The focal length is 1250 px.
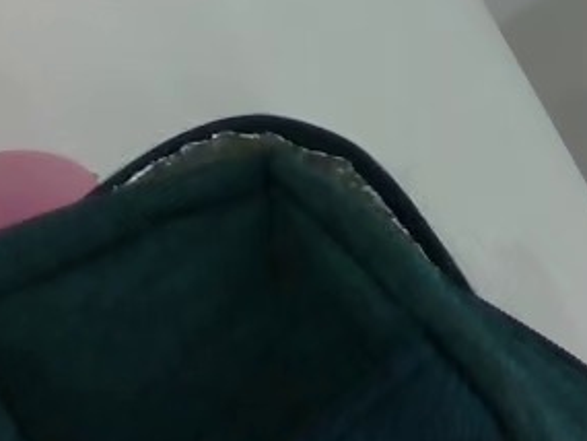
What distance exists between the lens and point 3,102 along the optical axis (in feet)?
1.41

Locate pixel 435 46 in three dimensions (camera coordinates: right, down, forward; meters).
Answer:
(0.089, -0.109, 0.780)

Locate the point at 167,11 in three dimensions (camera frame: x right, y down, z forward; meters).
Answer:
(-0.055, -0.091, 0.542)

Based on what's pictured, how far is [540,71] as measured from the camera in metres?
1.34

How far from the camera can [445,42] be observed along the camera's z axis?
2.628ft

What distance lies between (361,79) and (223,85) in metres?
0.14

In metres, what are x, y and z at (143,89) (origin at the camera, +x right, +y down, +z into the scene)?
(-0.060, -0.052, 0.500)

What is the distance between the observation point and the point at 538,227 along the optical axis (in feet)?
2.53

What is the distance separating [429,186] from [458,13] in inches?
8.48

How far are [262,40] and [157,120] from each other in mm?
119

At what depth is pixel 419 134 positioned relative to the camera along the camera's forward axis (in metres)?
0.70

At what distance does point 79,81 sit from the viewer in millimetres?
468

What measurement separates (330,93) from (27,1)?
0.20 metres

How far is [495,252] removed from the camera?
0.70 m

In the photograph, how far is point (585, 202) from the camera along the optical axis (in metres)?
0.87

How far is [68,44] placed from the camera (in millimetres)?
474
